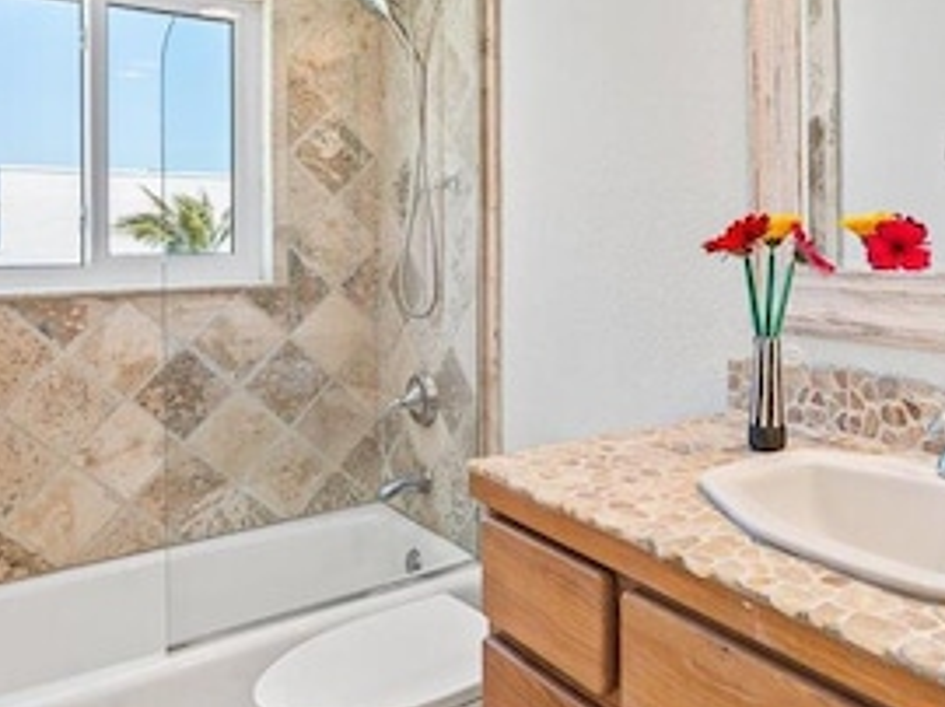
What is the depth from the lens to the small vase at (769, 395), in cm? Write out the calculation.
Edge pixels: (767, 338), (767, 453)
True size parallel to the image plane ≈ 18.5 cm
Size in pixels = 453 − 338 = 115 px
Focal length ≈ 860 px
Depth = focal length × true size ÷ size in pixels = 860 × 18.5 ÷ 115 = 138.3 cm
